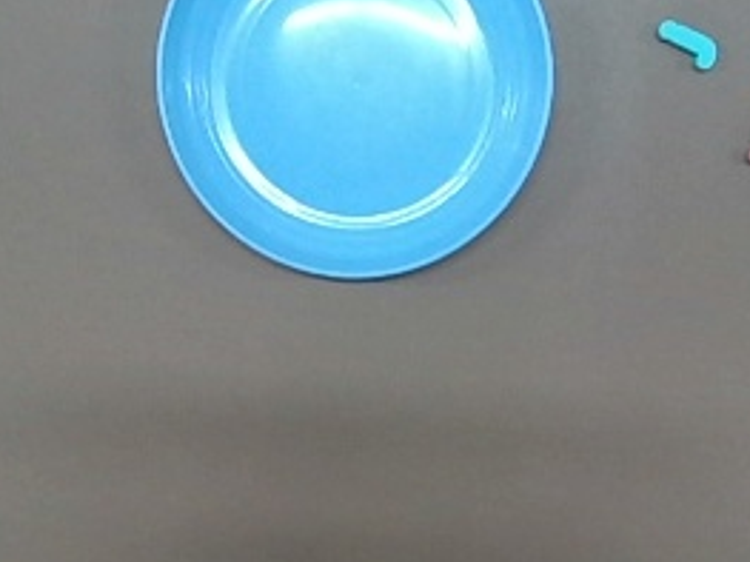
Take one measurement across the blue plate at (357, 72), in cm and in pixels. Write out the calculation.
Real size ≈ 19.7 cm
Edge pixels: (158, 75), (551, 75)
Size in pixels = 551 − 158 = 393 px
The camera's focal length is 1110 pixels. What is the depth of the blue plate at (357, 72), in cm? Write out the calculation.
Distance from the camera = focal length × real size ÷ size in pixels = 1110 × 19.7 ÷ 393 = 55.6 cm
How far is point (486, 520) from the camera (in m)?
0.616
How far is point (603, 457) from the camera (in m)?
0.609
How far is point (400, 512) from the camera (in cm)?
61.6
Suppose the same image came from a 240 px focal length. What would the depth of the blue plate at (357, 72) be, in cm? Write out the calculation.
Distance from the camera = focal length × real size ÷ size in pixels = 240 × 19.7 ÷ 393 = 12.0 cm
